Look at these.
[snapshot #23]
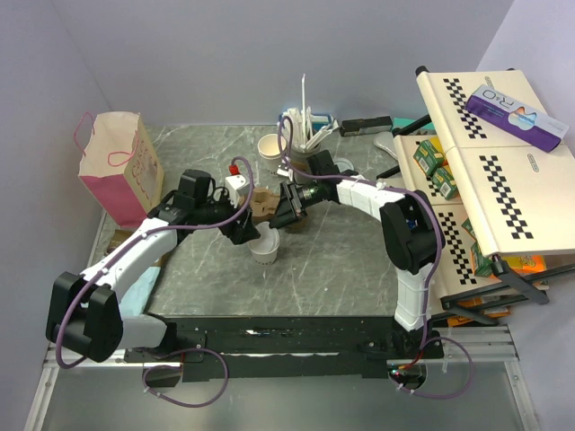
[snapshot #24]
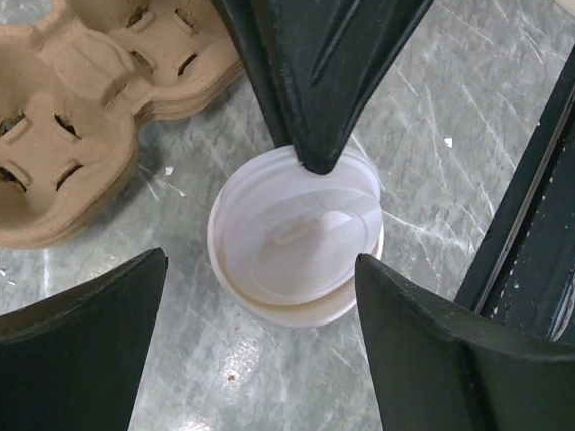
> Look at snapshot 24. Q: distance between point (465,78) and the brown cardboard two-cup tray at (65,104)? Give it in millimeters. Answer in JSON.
{"result_mm": 337}
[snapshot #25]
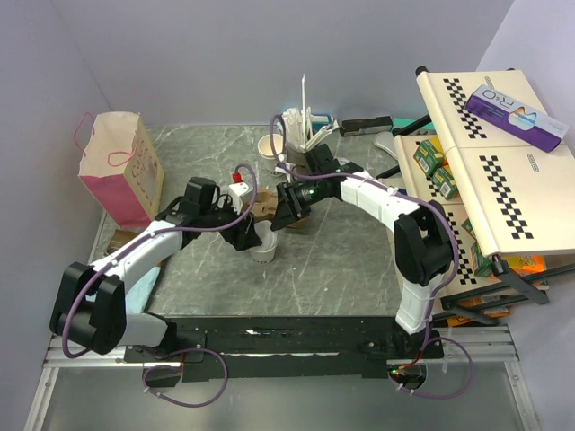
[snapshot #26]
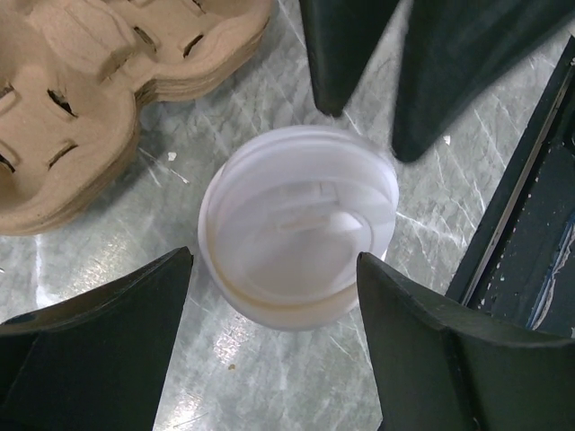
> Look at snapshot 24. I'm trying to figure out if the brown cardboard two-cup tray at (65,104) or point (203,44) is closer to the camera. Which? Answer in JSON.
{"result": "brown cardboard two-cup tray at (65,104)"}
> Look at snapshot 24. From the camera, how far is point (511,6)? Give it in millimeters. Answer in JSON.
{"result_mm": 397}
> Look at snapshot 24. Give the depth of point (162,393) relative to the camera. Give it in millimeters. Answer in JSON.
{"result_mm": 267}
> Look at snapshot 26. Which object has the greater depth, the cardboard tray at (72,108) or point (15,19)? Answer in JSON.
{"result": "cardboard tray at (72,108)"}
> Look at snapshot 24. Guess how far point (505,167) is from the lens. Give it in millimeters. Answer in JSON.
{"result_mm": 372}
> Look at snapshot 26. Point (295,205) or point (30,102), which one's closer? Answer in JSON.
{"result": "point (295,205)"}
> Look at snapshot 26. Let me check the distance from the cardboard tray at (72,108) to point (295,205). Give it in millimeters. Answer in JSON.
{"result_mm": 151}
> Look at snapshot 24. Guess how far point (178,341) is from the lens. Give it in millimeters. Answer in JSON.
{"result_mm": 273}
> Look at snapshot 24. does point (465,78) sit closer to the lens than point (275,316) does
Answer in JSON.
{"result": false}
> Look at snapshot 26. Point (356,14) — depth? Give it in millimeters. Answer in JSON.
{"result_mm": 123}
